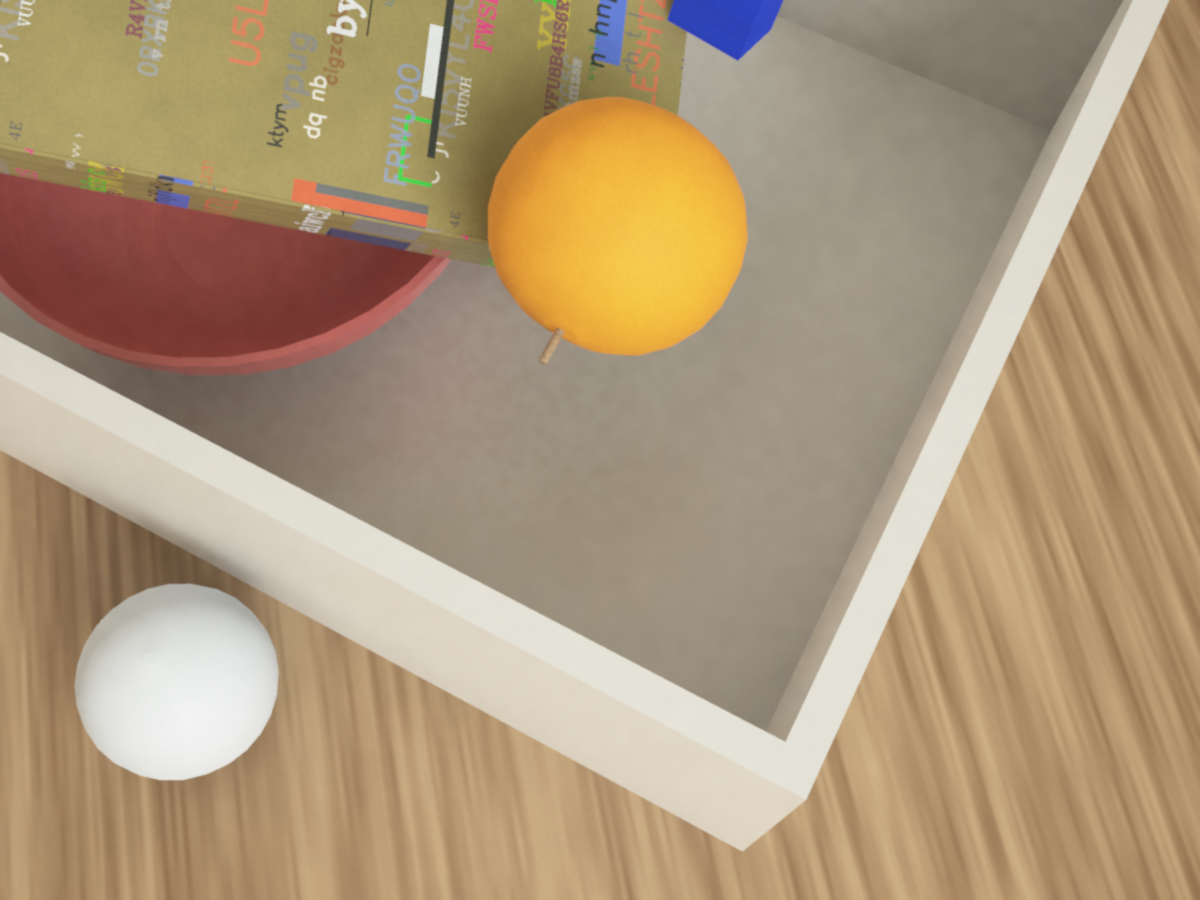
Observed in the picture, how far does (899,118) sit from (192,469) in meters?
0.308

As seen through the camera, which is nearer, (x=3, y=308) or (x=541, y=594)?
(x=541, y=594)

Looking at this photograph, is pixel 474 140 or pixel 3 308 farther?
pixel 3 308

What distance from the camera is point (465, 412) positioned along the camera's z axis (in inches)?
17.38

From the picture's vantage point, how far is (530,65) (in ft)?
1.243

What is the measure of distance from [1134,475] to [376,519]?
0.256 metres

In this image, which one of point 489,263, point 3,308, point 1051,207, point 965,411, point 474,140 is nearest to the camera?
point 965,411

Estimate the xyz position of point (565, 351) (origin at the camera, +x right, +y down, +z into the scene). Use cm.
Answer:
(-1.2, -3.4, 45.1)

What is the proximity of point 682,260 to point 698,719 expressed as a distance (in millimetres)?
112

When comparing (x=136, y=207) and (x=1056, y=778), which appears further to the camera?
(x=136, y=207)

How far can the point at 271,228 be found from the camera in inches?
18.25

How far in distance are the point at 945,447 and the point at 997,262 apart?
112 millimetres

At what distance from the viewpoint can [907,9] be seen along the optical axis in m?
0.472

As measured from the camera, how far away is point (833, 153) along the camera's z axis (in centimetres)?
48.4

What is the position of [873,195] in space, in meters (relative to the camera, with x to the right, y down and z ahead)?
(0.101, -0.094, 0.477)

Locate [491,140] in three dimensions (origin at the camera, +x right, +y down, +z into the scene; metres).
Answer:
(-0.031, -0.090, 0.373)

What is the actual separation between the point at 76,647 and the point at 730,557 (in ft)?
0.695

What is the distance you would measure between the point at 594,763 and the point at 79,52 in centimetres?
24.3

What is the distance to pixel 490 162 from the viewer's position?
0.373 meters

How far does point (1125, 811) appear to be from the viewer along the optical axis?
0.397 metres

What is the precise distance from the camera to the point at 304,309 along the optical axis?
1.475ft

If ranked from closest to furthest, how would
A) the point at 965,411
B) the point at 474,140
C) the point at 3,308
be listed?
the point at 965,411 → the point at 474,140 → the point at 3,308

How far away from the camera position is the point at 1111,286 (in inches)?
18.39
